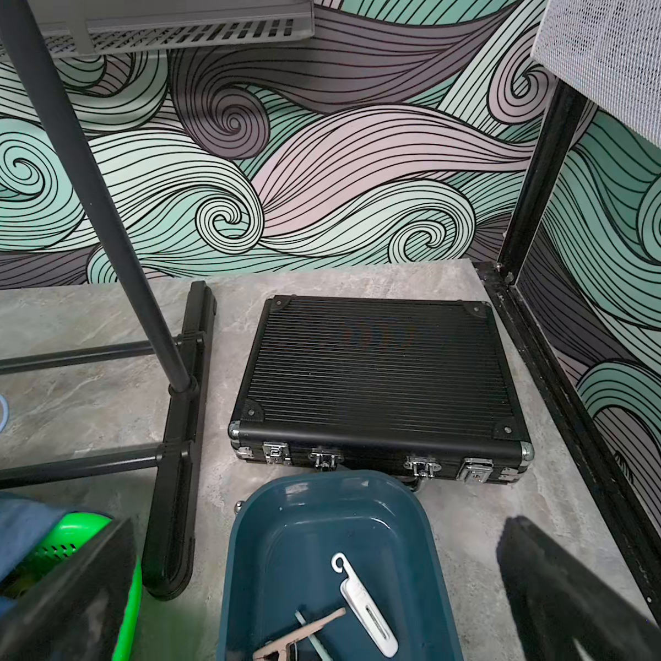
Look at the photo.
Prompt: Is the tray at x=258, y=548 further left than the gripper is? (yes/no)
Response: yes

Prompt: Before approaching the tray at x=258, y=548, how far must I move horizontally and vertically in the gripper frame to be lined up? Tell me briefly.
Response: The gripper should go 49 millimetres left and 235 millimetres down.

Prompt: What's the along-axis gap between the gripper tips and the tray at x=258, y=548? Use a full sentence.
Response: The tray at x=258, y=548 lies ahead of the gripper tips, along the gripper axis, by 157 millimetres.

